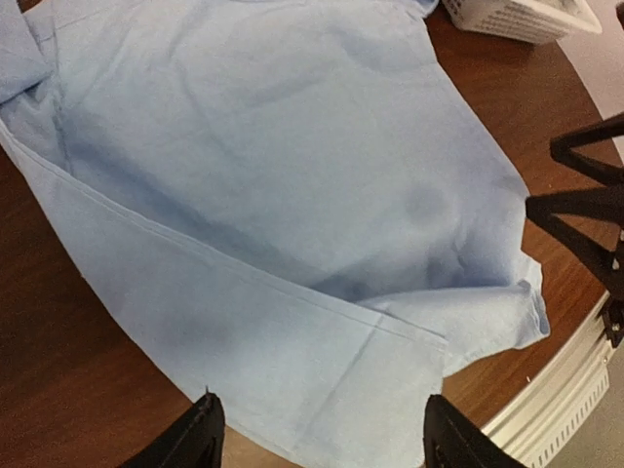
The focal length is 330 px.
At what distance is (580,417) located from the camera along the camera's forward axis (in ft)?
0.941

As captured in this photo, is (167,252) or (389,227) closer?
(167,252)

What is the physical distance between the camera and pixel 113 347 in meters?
0.205

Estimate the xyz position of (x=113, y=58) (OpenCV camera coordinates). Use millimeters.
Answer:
(-190, -171, 227)

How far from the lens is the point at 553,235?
15.5cm

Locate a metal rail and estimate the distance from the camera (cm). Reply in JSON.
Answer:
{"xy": [561, 385], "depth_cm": 28.7}

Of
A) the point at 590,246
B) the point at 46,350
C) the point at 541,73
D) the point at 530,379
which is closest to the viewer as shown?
the point at 590,246

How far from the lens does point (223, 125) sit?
24.3 cm

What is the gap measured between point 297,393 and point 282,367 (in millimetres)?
22

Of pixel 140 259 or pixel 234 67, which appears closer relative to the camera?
pixel 140 259

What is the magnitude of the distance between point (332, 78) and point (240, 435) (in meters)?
0.308

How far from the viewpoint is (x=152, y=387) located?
0.679 ft

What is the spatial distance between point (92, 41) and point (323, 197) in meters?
0.277

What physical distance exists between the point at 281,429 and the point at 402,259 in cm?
15.9

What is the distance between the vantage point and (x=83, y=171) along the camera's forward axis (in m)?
0.212

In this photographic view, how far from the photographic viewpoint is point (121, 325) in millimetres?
199

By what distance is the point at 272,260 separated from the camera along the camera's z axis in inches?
9.31

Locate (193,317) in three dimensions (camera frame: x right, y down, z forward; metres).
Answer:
(-0.085, 0.049, 0.206)
